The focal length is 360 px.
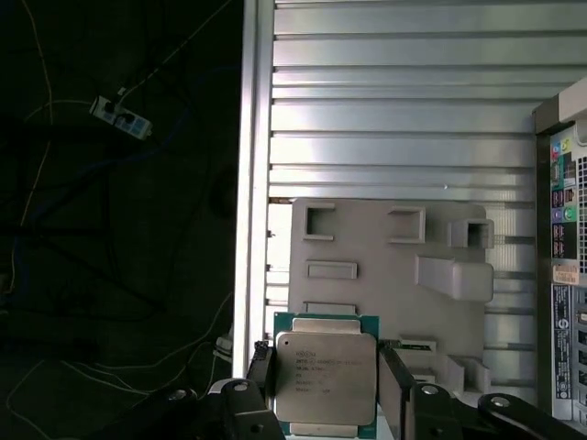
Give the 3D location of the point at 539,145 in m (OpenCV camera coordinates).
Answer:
(0.270, -0.089, 0.391)

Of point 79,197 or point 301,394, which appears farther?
point 79,197

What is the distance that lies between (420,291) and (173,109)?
1168 millimetres

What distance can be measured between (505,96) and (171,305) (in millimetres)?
1175

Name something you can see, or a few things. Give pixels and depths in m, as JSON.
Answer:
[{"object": "case wall", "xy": [564, 276], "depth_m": 0.366}, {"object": "grey holder plate", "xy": [394, 266], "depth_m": 0.409}, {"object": "cpu", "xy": [326, 376], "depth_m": 0.149}]

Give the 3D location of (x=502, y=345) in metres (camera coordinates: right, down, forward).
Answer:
(0.235, 0.132, 0.402)

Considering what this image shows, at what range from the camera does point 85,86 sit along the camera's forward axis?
1326 mm

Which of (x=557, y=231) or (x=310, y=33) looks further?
(x=310, y=33)

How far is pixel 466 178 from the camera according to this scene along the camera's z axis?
0.414m

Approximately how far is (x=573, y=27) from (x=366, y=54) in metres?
0.233

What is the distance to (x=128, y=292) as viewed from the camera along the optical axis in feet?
4.218

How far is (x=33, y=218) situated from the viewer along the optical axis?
1.328 meters

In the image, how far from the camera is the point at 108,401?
4.248ft

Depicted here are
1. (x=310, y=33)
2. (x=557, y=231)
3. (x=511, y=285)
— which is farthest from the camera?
(x=310, y=33)

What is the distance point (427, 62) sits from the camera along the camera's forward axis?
422 mm

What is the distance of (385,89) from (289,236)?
20.7 centimetres

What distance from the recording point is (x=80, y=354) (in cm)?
130.4

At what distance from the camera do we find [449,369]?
386 mm
